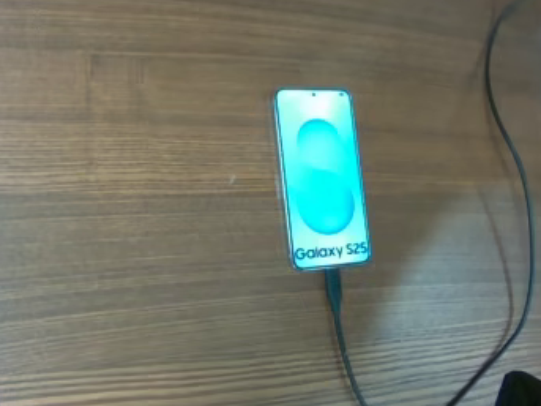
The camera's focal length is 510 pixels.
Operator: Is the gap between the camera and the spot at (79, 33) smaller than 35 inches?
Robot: Yes.
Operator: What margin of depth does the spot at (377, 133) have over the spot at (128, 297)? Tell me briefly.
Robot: Estimated 4.0 inches.
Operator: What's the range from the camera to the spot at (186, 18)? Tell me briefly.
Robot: Maybe 15.8 inches.
